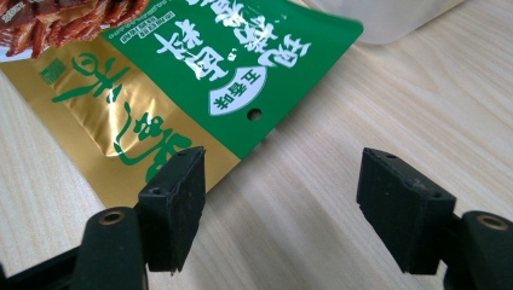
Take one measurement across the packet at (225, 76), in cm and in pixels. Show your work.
True size ≈ 18.4 cm
Opposite edges: (62, 144), (357, 22)
Apparent size = √((357 − 62)² + (144 − 22)²) = 319 px
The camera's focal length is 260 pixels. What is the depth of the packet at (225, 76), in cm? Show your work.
Distance from the camera = focal length × true size ÷ apparent size = 260 × 18.4 ÷ 319 = 15.0 cm
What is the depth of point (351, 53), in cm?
17.0
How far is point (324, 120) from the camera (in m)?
0.15
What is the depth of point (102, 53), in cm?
15.8
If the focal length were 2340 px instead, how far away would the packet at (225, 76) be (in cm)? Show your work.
Distance from the camera = focal length × true size ÷ apparent size = 2340 × 18.4 ÷ 319 = 135.0 cm
